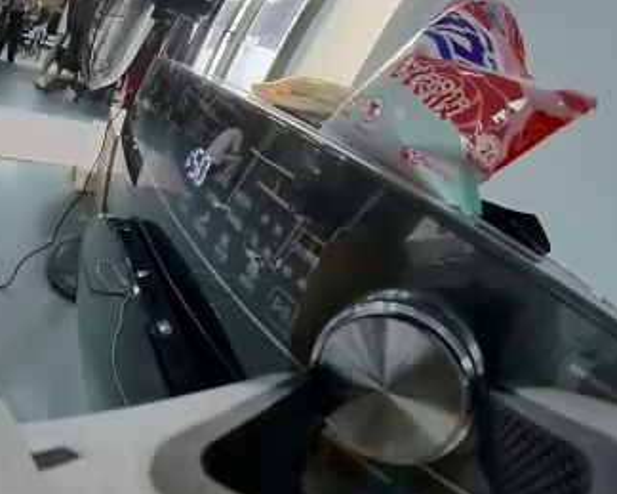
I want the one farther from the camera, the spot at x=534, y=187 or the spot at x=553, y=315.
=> spot at x=534, y=187
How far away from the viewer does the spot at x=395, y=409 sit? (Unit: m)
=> 0.081
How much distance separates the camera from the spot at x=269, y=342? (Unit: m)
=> 0.149
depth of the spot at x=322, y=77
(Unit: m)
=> 1.553
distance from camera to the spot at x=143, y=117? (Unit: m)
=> 0.228
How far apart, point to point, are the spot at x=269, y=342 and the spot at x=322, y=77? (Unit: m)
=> 1.742
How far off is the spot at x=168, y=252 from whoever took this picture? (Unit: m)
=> 0.212
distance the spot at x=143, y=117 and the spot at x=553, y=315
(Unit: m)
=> 0.302
